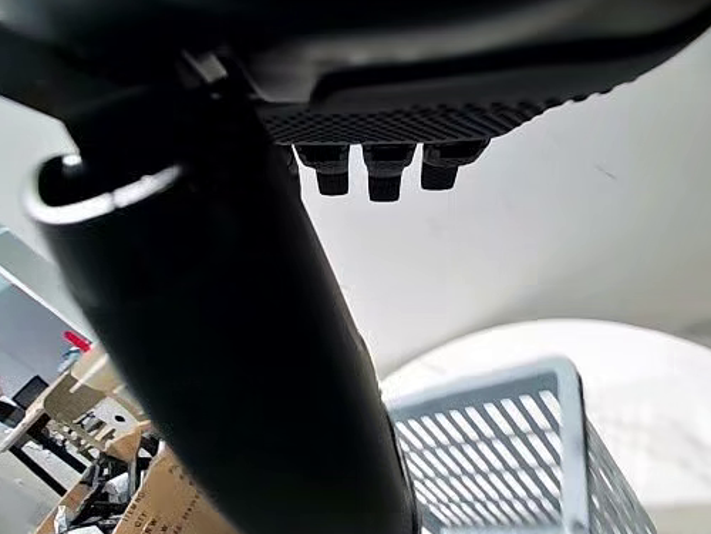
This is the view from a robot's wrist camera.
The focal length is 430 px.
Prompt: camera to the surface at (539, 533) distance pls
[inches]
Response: I'd say 16.1 inches.

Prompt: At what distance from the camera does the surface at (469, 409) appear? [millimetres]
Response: The camera is 354 millimetres from the surface at (469, 409).

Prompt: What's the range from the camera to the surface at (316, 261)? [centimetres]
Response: Estimated at 6.2 centimetres.

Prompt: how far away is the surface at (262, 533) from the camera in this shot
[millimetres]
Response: The camera is 70 millimetres from the surface at (262, 533).

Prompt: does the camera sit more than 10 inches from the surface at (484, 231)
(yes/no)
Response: yes

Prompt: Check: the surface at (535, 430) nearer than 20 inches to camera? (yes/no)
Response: yes

